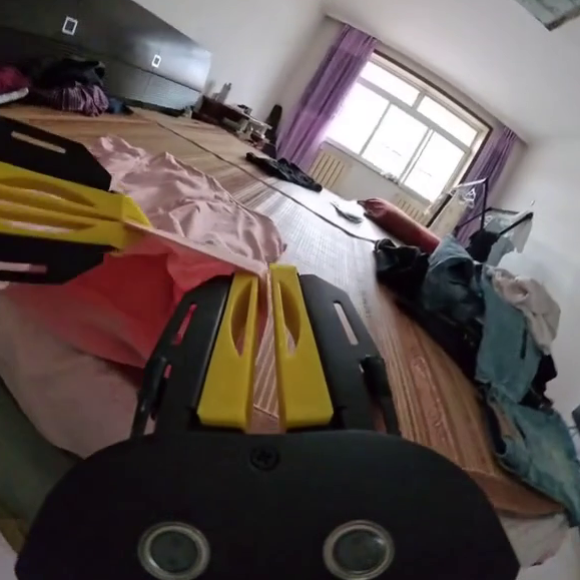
what is distance of the point at (86, 18) to the camera
Measure in meters.
=> Approx. 0.99m.
depth of the point at (235, 200)
Measure in meters.
=> Approx. 1.22m.
What's the distance to the point at (128, 53) from the camera position in meters?
=> Approx. 1.54m.
